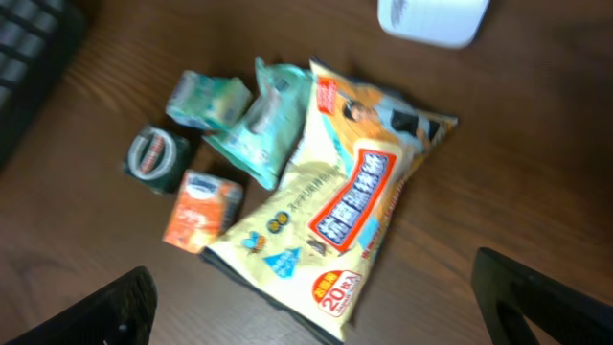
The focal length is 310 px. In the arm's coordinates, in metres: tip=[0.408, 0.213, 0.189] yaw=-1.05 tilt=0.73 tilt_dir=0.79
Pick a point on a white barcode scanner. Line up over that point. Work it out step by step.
White barcode scanner: pixel (433, 22)
Spot straight below the gripper: (348, 269)
Offset right in the picture ≈ 0.081 m
Offset up in the picture ≈ 0.210 m
Picture right, in the arm's axes = (cos(yaw), sin(yaw)) = (cos(-1.05), sin(-1.05)) = (0.498, -0.867)
Picture up, in the arm's axes = (-sin(yaw), cos(yaw)) = (0.867, 0.498)
Move = offset right × picture right + offset up × picture up = 0.081 × (0.498, -0.867) + 0.210 × (0.867, 0.498) = (0.222, 0.034) m
New position = tip + move = (0.408, 0.213) + (0.222, 0.034) = (0.630, 0.247) m
Distance to move = √(0.222² + 0.034²) = 0.225 m
Lined up already (within 0.02 m)? 0.225 ≥ 0.02, so no
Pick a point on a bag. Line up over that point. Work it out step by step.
Bag: pixel (297, 250)
Spot straight below the gripper: (348, 269)
Offset right in the picture ≈ -0.040 m
Offset up in the picture ≈ 0.014 m
Picture right, in the arm's axes = (cos(yaw), sin(yaw)) = (cos(-1.05), sin(-1.05)) = (0.498, -0.867)
Picture up, in the arm's axes = (-sin(yaw), cos(yaw)) = (0.867, 0.498)
Move = offset right × picture right + offset up × picture up = -0.040 × (0.498, -0.867) + 0.014 × (0.867, 0.498) = (-0.008, 0.042) m
New position = tip + move = (0.408, 0.213) + (-0.008, 0.042) = (0.400, 0.255) m
Distance to move = √((-0.008)² + 0.042²) = 0.043 m
Lined up already (within 0.02 m)? 0.043 ≥ 0.02, so no
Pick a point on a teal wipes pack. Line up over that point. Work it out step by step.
Teal wipes pack: pixel (256, 144)
Spot straight below the gripper: (348, 269)
Offset right in the picture ≈ -0.083 m
Offset up in the picture ≈ 0.110 m
Picture right, in the arm's axes = (cos(yaw), sin(yaw)) = (cos(-1.05), sin(-1.05)) = (0.498, -0.867)
Picture up, in the arm's axes = (-sin(yaw), cos(yaw)) = (0.867, 0.498)
Move = offset right × picture right + offset up × picture up = -0.083 × (0.498, -0.867) + 0.110 × (0.867, 0.498) = (0.054, 0.127) m
New position = tip + move = (0.408, 0.213) + (0.054, 0.127) = (0.462, 0.340) m
Distance to move = √(0.054² + 0.127²) = 0.138 m
Lined up already (within 0.02 m)? 0.138 ≥ 0.02, so no
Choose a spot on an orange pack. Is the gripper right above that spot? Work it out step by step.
Orange pack: pixel (209, 197)
Spot straight below the gripper: (348, 269)
Offset right in the picture ≈ -0.130 m
Offset up in the picture ≈ 0.062 m
Picture right, in the arm's axes = (cos(yaw), sin(yaw)) = (cos(-1.05), sin(-1.05)) = (0.498, -0.867)
Picture up, in the arm's axes = (-sin(yaw), cos(yaw)) = (0.867, 0.498)
Move = offset right × picture right + offset up × picture up = -0.130 × (0.498, -0.867) + 0.062 × (0.867, 0.498) = (-0.011, 0.144) m
New position = tip + move = (0.408, 0.213) + (-0.011, 0.144) = (0.397, 0.357) m
Distance to move = √((-0.011)² + 0.144²) = 0.144 m
Lined up (within 0.02 m)? 0.144 ≥ 0.02, so no
